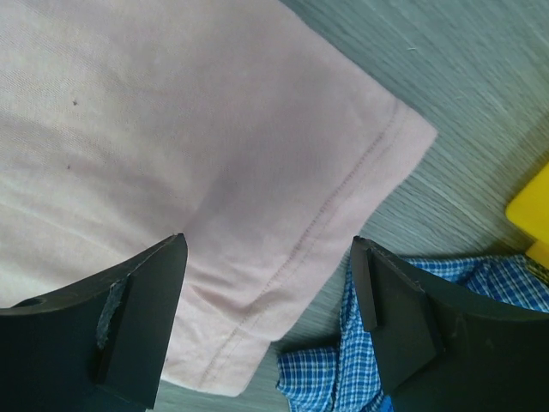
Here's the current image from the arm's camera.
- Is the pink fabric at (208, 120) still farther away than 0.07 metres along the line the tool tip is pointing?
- No.
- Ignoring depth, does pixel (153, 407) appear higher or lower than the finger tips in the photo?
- Lower.
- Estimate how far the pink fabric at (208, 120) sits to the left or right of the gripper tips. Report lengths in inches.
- Left: 1.1 inches.
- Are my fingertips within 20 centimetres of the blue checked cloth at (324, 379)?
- Yes.
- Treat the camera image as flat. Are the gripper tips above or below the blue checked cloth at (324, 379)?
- Above.
